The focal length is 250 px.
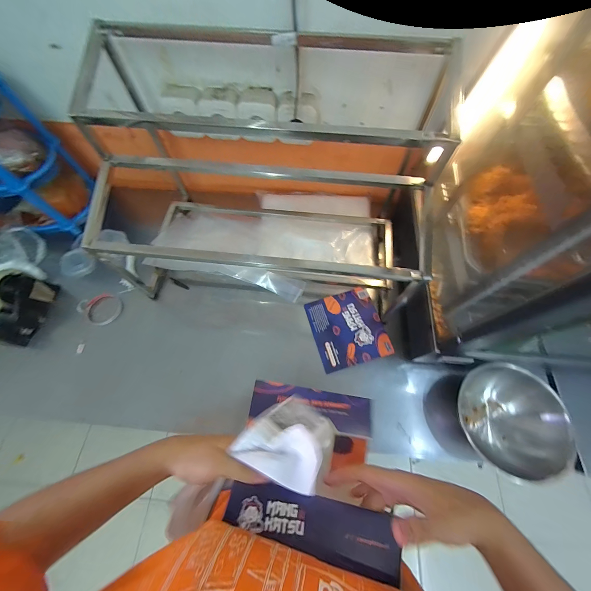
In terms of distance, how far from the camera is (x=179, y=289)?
2.124 ft

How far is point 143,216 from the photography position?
0.970m

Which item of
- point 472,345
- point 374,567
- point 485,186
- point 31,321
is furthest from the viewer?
point 31,321

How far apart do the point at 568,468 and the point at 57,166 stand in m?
1.260

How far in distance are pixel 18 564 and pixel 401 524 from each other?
33.4 cm

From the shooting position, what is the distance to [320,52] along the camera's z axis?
0.474 m

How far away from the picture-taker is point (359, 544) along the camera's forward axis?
246 mm

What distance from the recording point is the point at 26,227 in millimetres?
665

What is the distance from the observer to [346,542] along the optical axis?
0.246 metres

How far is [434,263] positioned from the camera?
1.770ft

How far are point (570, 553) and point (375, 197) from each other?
68.01 inches

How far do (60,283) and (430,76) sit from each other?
3.206ft

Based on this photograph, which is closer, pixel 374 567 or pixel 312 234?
pixel 374 567

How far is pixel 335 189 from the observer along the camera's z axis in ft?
2.366

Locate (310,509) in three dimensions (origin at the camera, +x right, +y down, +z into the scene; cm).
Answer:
(1.6, 21.8, 25.8)

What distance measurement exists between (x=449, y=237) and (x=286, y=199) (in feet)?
1.440

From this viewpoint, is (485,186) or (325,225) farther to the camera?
(325,225)

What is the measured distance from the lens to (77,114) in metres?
0.404

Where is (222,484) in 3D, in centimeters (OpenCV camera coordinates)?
(-7.9, 20.5, 27.5)

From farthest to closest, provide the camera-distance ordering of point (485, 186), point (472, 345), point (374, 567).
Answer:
point (485, 186) → point (472, 345) → point (374, 567)

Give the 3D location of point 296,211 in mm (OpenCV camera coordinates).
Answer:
(3, -251, 754)

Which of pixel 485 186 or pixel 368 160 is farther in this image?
pixel 368 160

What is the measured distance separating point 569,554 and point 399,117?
1.861 m
